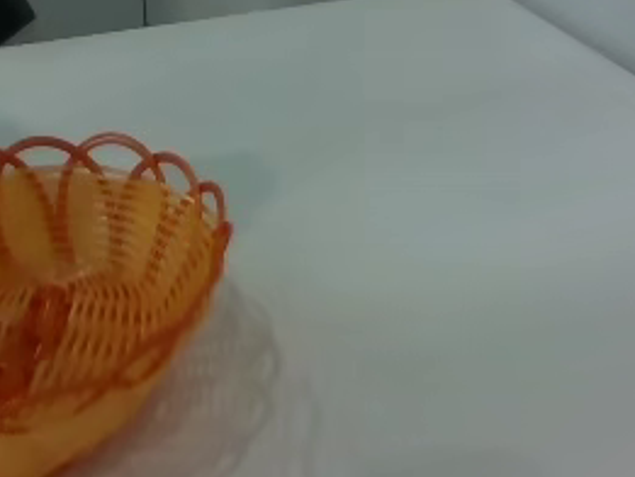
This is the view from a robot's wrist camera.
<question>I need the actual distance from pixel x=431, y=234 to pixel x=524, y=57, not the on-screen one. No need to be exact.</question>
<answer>20 cm.</answer>
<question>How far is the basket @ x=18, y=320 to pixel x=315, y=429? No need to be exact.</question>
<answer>12 cm.</answer>
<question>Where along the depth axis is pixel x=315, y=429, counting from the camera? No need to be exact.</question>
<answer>45 cm.</answer>
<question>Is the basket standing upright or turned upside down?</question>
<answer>The basket is standing upright with its open top facing upward.</answer>
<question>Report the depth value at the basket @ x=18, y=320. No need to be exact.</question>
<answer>50 cm.</answer>
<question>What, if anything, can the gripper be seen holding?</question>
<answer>Nothing visible</answer>
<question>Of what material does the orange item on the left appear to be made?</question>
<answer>It appears to be made of woven plastic.</answer>
